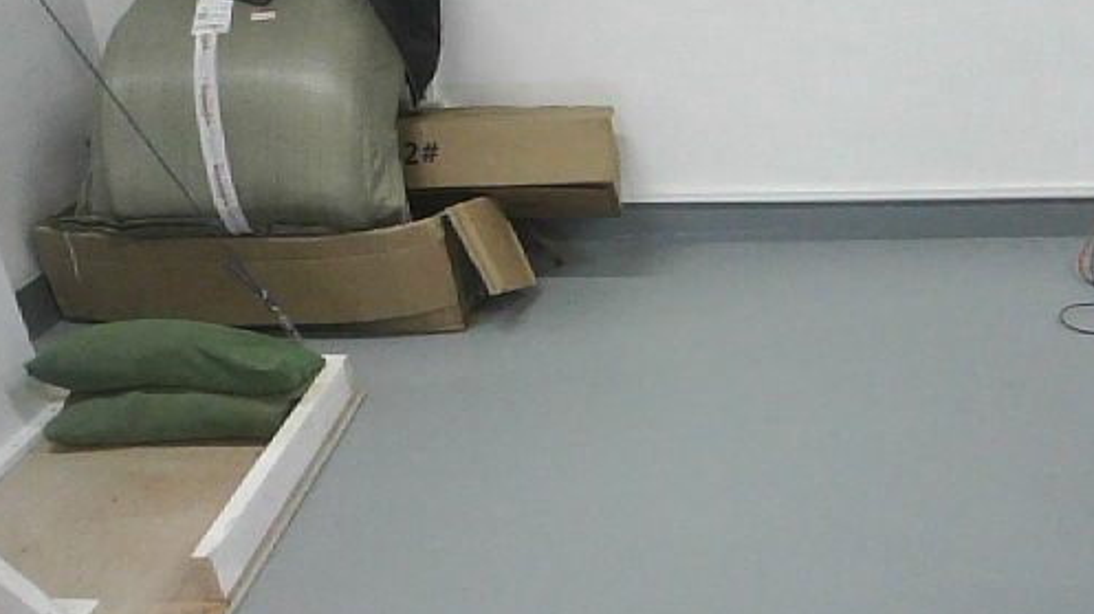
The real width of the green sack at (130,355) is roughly 0.12 metres.
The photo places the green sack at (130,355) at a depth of 1.92 metres.
